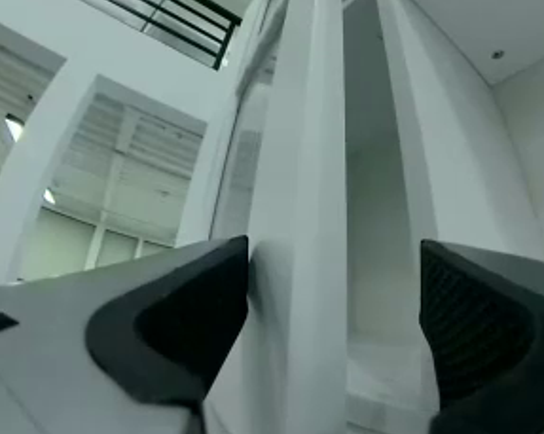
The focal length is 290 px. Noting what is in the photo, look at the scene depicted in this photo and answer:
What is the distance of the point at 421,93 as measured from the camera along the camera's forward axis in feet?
0.47

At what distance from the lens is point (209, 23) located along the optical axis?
2163mm

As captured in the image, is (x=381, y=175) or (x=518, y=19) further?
(x=381, y=175)

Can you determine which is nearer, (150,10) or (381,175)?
(381,175)

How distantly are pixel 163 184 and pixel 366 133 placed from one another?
10.528 ft

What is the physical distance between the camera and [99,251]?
18.980 feet

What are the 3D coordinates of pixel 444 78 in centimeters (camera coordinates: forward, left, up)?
(17.6, -13.3, 10.0)

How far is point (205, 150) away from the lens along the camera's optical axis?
62.47 inches

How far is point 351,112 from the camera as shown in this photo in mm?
385

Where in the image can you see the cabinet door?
[315,194]

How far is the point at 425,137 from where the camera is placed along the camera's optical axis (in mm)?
128

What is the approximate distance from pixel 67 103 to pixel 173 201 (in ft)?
7.92

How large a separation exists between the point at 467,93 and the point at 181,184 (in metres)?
3.30

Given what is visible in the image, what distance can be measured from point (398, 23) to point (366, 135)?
0.952 feet

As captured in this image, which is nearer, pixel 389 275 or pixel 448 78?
pixel 448 78

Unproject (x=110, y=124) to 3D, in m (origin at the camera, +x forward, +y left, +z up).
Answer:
(2.247, 1.380, 0.680)

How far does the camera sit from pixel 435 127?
135 mm

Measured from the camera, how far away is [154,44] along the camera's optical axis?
1.68 meters
